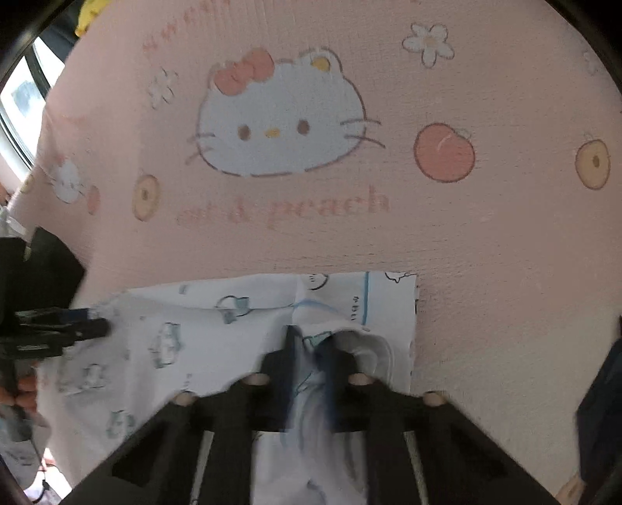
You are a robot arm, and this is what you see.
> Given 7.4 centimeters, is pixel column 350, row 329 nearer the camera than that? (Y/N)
N
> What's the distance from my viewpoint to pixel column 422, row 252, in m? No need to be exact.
0.14 meters
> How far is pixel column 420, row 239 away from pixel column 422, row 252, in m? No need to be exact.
0.01 meters
